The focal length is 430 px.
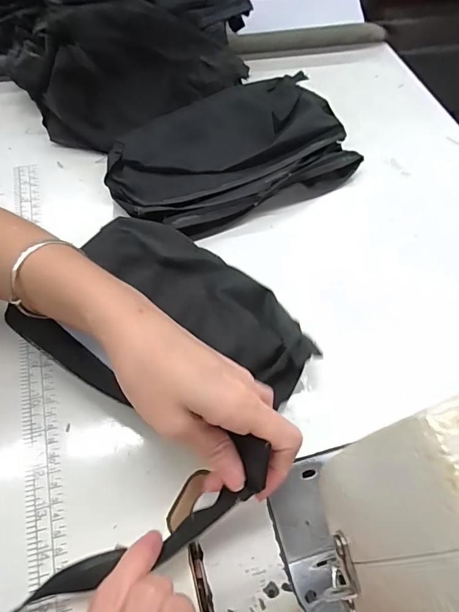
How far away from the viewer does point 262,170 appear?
0.43 meters

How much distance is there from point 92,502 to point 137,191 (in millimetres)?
265

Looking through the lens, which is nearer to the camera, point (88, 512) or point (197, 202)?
point (88, 512)

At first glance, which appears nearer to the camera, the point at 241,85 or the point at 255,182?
the point at 255,182

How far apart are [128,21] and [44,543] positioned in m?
0.48

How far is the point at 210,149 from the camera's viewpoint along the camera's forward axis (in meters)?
0.44

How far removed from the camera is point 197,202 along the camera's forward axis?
402mm

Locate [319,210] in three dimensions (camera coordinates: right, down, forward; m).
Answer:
(0.092, -0.098, 0.438)

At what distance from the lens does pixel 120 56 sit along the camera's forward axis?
0.45 m

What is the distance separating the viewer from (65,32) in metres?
0.41

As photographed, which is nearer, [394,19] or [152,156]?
[152,156]

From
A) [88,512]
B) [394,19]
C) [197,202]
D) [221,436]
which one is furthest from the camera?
[394,19]

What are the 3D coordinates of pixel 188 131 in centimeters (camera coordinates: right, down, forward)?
(-4.3, -18.5, 45.3)

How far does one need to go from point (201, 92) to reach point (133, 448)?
1.291 ft

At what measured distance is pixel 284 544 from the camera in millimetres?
267

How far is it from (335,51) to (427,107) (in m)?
0.17

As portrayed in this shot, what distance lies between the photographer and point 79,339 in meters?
0.30

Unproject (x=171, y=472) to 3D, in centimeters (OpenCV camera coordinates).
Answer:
(-4.0, 11.3, 28.9)

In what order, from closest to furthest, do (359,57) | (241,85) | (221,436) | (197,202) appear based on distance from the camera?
(221,436)
(197,202)
(241,85)
(359,57)

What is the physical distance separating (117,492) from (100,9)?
18.00 inches

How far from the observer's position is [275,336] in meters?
0.30

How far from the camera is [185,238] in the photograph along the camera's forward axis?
0.36m

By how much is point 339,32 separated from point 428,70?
4.133 ft
